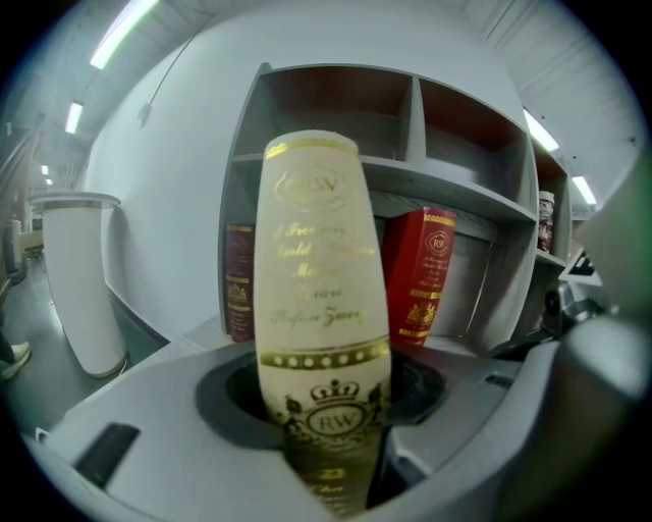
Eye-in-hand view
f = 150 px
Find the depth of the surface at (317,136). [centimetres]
7.4 cm
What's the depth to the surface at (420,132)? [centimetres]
17.0 cm
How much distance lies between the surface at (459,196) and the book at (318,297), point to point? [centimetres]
30.8 cm
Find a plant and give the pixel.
not in the image
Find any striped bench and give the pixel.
not in the image
